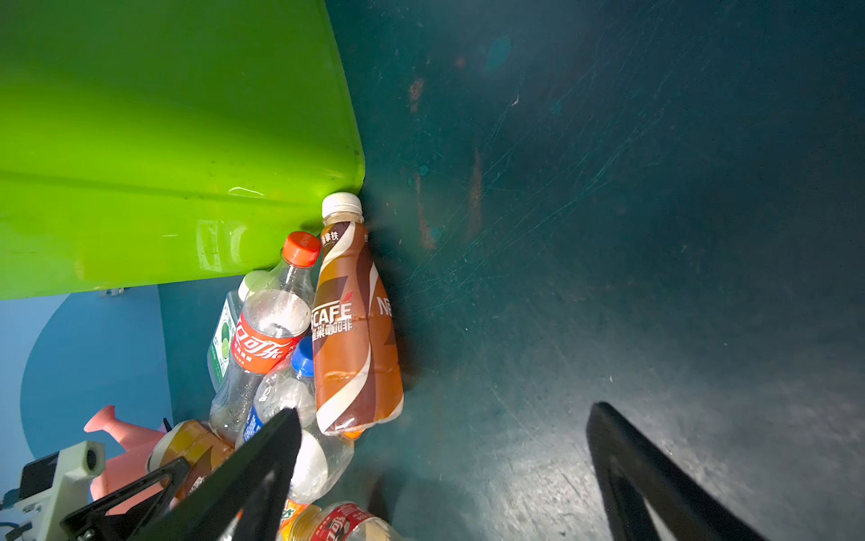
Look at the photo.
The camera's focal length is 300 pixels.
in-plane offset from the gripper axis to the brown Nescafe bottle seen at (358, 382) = left by 4.7 cm, then down by 7.0 cm
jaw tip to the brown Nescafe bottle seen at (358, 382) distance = 11.3 cm
